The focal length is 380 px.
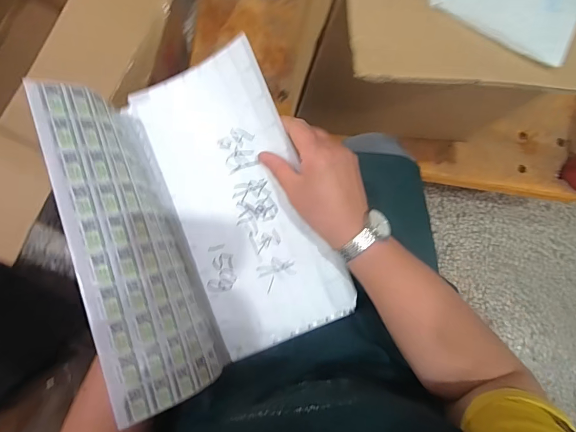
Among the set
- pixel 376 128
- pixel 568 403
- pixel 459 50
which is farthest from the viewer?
pixel 568 403

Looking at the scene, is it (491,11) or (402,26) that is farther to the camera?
(402,26)

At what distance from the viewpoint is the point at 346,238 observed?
13.25 inches

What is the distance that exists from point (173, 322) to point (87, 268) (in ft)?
0.273

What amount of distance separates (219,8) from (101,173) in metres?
0.572

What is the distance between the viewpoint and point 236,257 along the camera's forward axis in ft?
1.294

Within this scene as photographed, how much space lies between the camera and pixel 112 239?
1.018 feet

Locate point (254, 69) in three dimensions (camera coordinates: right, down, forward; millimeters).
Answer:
(-32, -136, 356)

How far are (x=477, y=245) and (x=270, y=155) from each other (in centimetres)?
79.4

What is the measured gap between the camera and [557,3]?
1.310 feet

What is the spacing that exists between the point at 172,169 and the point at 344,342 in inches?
10.23

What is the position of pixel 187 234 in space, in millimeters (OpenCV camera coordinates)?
(-104, 19, 392)

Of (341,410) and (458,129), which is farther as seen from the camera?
(458,129)

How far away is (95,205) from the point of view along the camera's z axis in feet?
1.006

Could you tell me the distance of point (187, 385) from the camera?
1.064ft

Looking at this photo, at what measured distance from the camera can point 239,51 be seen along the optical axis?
35.9 centimetres

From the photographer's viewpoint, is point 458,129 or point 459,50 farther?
point 458,129

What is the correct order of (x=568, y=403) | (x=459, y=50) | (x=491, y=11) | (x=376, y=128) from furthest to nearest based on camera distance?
(x=568, y=403) → (x=376, y=128) → (x=459, y=50) → (x=491, y=11)

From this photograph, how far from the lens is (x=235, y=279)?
393 millimetres

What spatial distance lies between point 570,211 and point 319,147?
3.312ft

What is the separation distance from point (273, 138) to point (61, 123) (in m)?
0.180

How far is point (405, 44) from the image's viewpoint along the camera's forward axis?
0.431m

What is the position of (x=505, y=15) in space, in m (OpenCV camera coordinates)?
(0.207, -0.191, 0.371)
